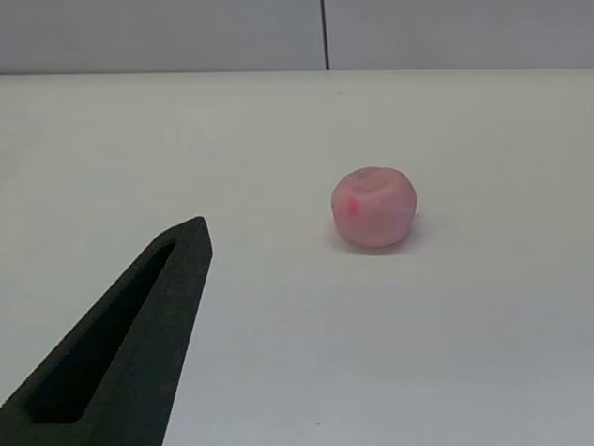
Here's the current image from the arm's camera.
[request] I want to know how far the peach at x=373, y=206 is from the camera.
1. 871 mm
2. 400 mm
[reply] 2
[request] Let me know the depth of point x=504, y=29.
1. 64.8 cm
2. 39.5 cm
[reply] 1
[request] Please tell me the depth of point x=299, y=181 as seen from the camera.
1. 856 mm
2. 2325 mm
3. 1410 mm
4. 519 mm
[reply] 4
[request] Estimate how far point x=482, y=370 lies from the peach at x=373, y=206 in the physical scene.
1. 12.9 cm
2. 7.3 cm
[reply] 1
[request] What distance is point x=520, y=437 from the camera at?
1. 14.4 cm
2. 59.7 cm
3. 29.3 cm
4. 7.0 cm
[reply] 3
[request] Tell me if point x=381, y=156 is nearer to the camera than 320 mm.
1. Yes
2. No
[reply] 2
